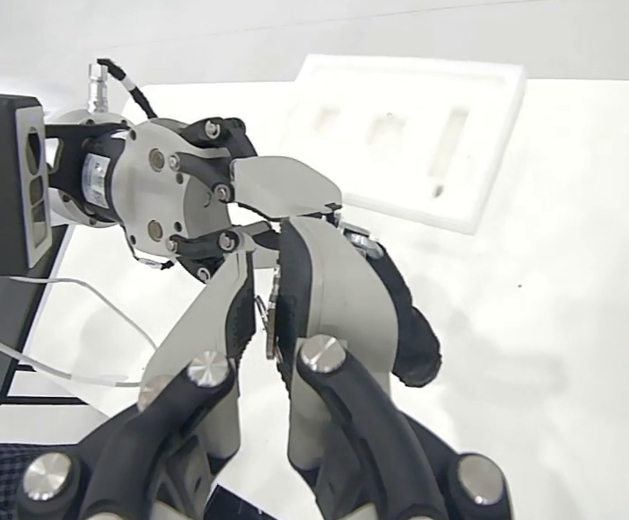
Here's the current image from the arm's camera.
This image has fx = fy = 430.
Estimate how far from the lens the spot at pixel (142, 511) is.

About 61 mm

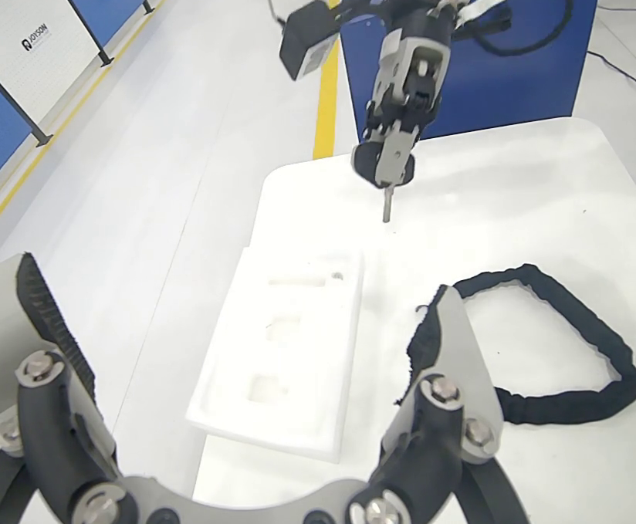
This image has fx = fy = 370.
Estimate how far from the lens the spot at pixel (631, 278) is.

About 513 mm

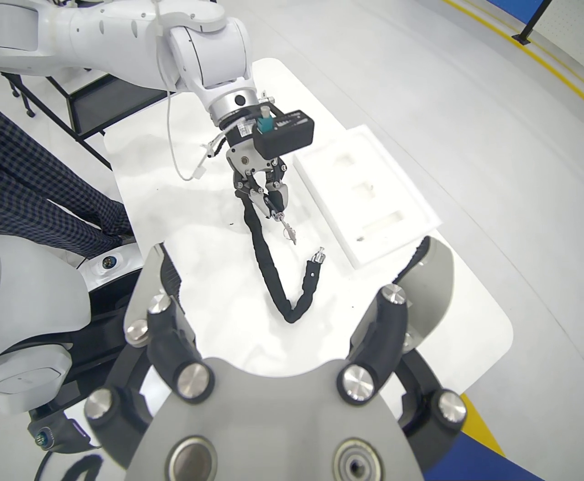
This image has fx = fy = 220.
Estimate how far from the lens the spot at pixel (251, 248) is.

About 485 mm

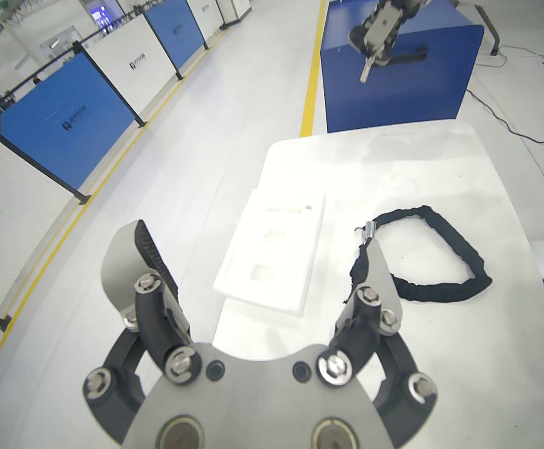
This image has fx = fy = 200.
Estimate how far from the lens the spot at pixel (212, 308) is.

About 1165 mm

